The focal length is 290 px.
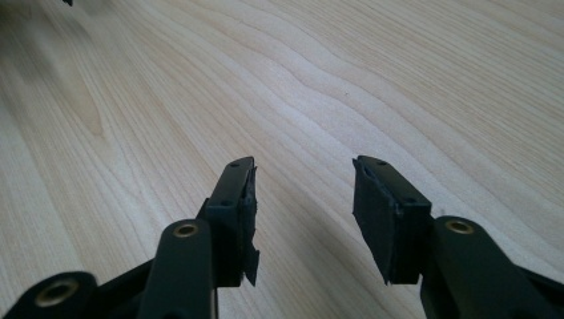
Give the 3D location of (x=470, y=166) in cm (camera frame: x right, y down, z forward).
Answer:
(8.8, 0.4, 13.4)

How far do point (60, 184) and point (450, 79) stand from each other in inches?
8.65

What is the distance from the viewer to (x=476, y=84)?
0.499ft

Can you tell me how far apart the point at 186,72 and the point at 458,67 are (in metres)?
0.158

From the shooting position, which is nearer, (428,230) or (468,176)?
(428,230)

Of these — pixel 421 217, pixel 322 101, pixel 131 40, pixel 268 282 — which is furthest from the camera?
pixel 131 40

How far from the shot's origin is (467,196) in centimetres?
12.9

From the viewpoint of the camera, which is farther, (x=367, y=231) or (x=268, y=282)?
(x=268, y=282)

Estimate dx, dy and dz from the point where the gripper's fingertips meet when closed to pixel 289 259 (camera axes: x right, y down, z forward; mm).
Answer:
(-5, 38, 14)

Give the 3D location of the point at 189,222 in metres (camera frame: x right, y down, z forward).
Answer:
(-0.022, 0.015, 0.070)

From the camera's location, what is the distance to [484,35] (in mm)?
164

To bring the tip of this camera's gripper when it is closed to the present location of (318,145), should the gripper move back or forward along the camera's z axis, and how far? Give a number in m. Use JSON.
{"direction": "forward", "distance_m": 0.036}

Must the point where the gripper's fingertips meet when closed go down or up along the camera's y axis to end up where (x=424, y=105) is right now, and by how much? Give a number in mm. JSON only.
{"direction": "up", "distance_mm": 35}

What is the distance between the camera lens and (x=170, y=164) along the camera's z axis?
0.504ft

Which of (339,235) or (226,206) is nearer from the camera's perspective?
(226,206)

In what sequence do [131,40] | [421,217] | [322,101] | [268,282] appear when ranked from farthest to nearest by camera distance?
[131,40] > [322,101] > [268,282] > [421,217]

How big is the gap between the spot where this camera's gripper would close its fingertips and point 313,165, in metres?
0.032

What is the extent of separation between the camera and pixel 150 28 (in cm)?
20.1

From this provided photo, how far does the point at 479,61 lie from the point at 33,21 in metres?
0.310

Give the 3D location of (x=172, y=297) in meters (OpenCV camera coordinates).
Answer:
(-0.019, 0.023, 0.049)

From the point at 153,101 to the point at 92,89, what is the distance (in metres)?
0.046

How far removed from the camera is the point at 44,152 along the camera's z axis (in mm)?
168

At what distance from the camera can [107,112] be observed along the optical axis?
0.571 feet

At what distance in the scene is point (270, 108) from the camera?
0.161 metres

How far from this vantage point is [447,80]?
155mm

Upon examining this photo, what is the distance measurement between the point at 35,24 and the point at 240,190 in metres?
0.253

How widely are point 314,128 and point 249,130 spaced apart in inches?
1.38
